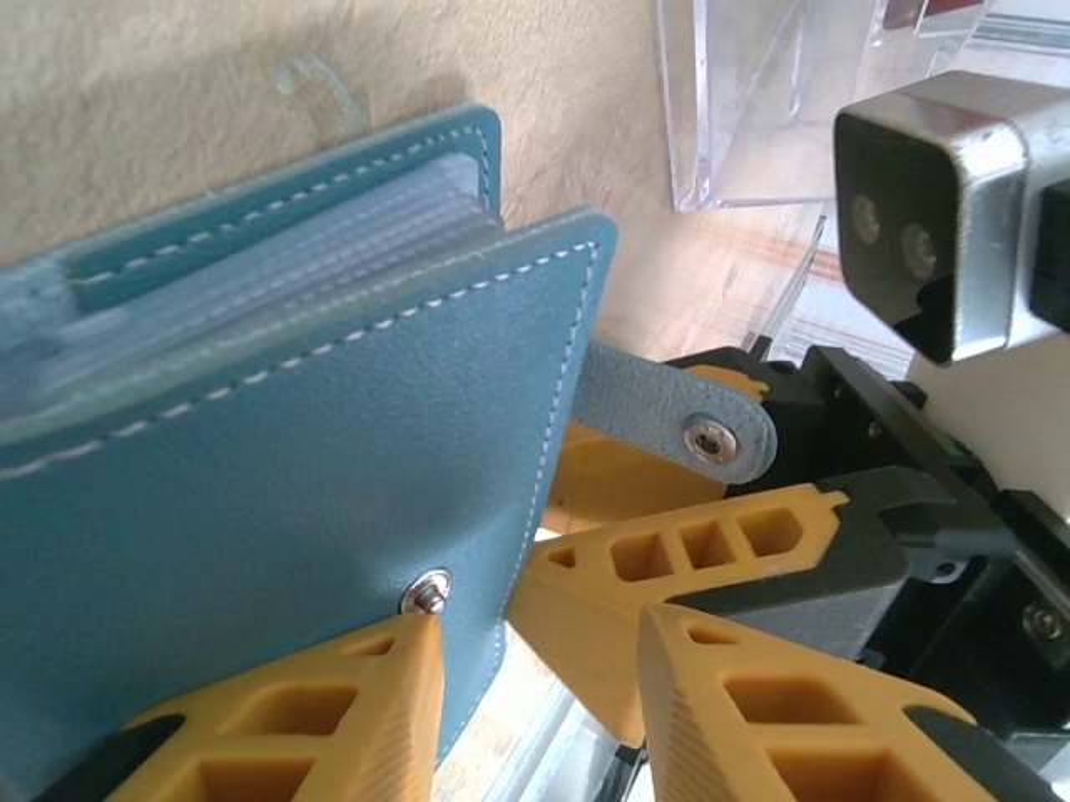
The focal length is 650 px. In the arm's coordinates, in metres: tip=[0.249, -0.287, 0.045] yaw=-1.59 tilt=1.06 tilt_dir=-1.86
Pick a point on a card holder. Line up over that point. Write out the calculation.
Card holder: at (228, 500)
Where the gripper would land: (453, 591)
Error right in the image ~ -0.025 m
Error up in the image ~ 0.042 m
Image right, in the arm's axes = (cos(yaw), sin(yaw)) = (cos(-1.59), sin(-1.59)) = (-0.019, -1.000)
Image up, in the arm's axes = (-sin(yaw), cos(yaw)) = (1.000, -0.019)
Move = error right * image right + error up * image up = -0.025 * (-0.019, -1.000) + 0.042 * (1.000, -0.019) = (0.042, 0.024) m
New position = tip + move = (0.249, -0.287) + (0.042, 0.024) = (0.291, -0.263) m
Distance to move = sqrt(0.042**2 + 0.024**2) = 0.048 m
Lined up before moving (within 0.02 m)? 0.048 >= 0.02, so no
